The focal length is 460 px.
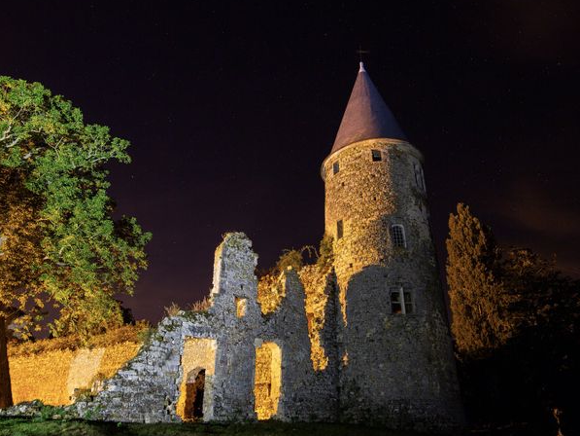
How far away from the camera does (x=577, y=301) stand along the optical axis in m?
23.9

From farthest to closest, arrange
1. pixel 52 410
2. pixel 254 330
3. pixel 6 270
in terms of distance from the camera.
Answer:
1. pixel 254 330
2. pixel 6 270
3. pixel 52 410

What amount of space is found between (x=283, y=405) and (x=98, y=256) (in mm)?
9210

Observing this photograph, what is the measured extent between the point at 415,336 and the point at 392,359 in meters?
1.45

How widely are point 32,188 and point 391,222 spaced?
49.4 ft

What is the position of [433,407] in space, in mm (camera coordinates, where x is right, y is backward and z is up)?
(5916, -18840, -7767)

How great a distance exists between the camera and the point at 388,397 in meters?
19.0

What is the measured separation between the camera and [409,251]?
2165 cm

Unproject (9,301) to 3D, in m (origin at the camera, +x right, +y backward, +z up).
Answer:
(-9.54, -15.68, -2.83)

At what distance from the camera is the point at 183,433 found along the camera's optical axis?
40.1 ft

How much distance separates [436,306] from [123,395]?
45.9ft

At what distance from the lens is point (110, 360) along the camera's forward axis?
2574cm

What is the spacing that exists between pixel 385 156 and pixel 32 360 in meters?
24.7

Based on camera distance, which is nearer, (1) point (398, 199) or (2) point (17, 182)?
(2) point (17, 182)

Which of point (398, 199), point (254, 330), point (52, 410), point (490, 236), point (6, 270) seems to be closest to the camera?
point (52, 410)

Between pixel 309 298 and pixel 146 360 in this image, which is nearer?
pixel 146 360

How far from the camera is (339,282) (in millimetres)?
22145

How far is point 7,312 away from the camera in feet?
55.1

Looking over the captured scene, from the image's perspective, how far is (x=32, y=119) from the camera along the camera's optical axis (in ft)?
52.6

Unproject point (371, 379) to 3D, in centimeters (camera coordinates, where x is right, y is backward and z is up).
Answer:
(349, -1958, -686)

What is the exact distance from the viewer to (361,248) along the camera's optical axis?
21.8 m

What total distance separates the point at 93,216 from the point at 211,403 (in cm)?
776
